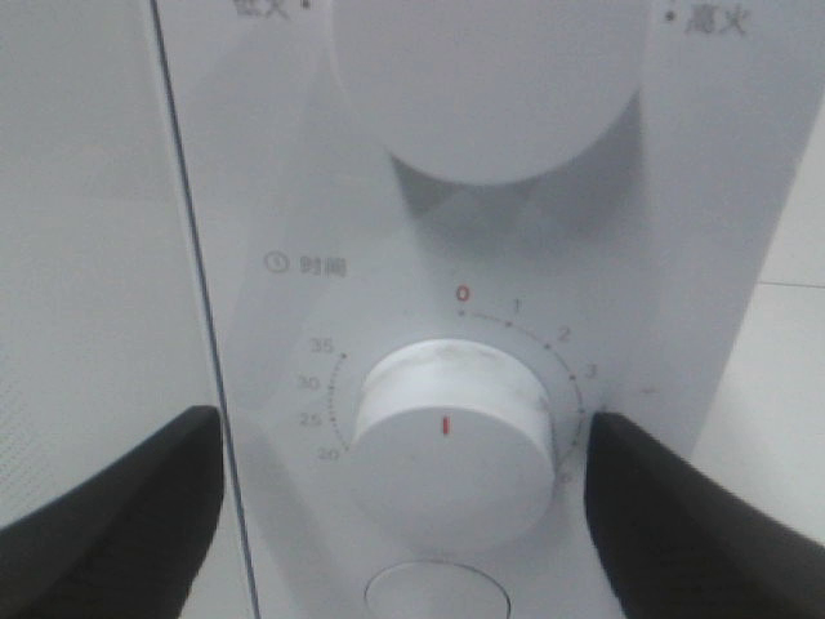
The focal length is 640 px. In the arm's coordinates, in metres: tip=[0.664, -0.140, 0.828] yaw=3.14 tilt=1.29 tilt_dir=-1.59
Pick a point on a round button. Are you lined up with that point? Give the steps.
Round button: at (438, 596)
Spot straight below the gripper: (414, 455)
Error right in the image ≈ 0.009 m
Error up in the image ≈ 0.001 m
Image right, in the arm's axes = (cos(yaw), sin(yaw)) = (cos(3.14), sin(3.14)) = (-1.000, 0.002)
Image up, in the arm's axes = (-sin(yaw), cos(yaw)) = (-0.002, -1.000)
Move = error right × image right + error up × image up = 0.009 × (-1.000, 0.002) + 0.001 × (-0.002, -1.000) = (-0.009, -0.001) m
New position = tip + move = (0.664, -0.140) + (-0.009, -0.001) = (0.655, -0.141) m
Distance to move = √((-0.009)² + (-0.001)²) = 0.009 m
Lined up (within 0.02 m)? 0.009 < 0.02, so yes
